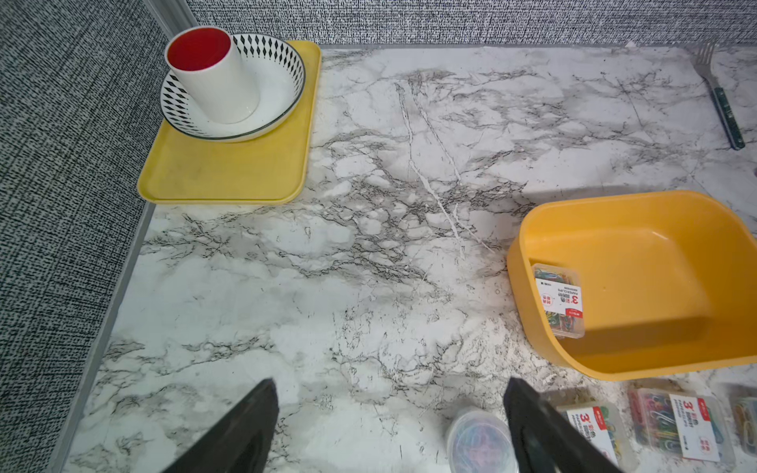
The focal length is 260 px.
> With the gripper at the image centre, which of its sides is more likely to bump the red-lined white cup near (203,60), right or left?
Left
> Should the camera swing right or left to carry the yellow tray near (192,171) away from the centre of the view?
Right
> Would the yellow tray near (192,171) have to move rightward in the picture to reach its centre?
Yes
